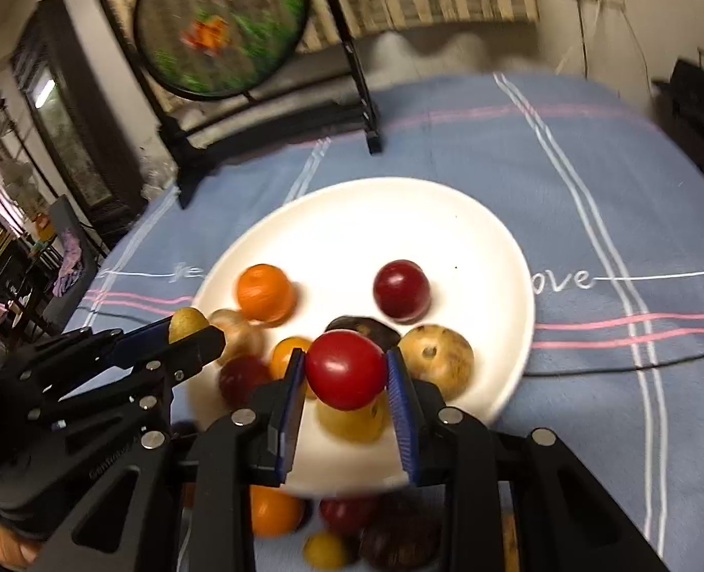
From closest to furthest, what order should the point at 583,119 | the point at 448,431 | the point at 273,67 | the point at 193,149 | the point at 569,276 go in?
1. the point at 448,431
2. the point at 569,276
3. the point at 583,119
4. the point at 273,67
5. the point at 193,149

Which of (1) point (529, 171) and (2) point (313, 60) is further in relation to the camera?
(2) point (313, 60)

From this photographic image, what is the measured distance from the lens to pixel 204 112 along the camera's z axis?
106.9 cm

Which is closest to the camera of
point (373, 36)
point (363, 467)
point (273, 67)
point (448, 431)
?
point (448, 431)

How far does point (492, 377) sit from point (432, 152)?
274mm

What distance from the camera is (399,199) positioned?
0.867 ft

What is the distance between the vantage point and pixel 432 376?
0.151 meters

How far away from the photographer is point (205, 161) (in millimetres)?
487

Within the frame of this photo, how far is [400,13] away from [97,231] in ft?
6.422

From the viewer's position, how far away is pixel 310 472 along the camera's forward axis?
0.150 m

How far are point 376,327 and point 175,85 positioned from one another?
0.495 meters

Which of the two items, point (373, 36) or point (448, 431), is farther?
point (373, 36)

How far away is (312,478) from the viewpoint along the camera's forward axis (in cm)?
14.4

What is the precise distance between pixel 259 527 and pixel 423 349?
0.135m

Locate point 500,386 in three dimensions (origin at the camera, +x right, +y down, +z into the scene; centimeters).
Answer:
(7.5, 5.1, 14.1)

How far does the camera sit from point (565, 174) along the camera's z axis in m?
0.243

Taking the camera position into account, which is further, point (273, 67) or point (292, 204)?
point (273, 67)

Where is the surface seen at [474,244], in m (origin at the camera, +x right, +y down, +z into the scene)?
(0.090, -0.030, 0.217)

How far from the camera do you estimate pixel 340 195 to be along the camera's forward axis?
0.285 meters

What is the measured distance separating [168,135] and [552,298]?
0.587 metres

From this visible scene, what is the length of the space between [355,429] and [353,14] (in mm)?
1019

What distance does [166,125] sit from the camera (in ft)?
1.388

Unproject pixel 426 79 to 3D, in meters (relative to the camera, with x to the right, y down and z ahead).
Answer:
(0.143, -0.391, 0.493)
